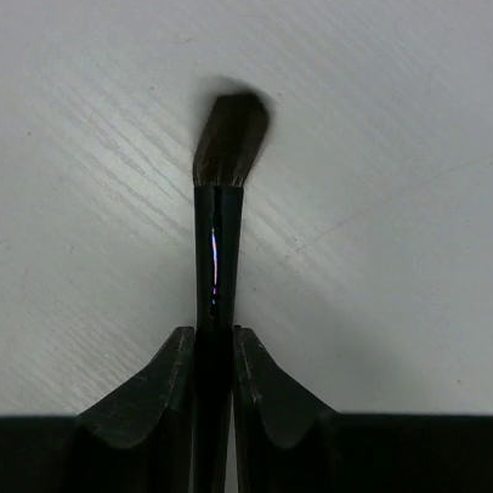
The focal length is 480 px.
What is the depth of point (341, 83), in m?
0.152
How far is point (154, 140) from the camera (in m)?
0.151
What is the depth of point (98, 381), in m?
0.150
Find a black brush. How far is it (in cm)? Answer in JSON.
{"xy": [234, 130], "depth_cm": 14.9}
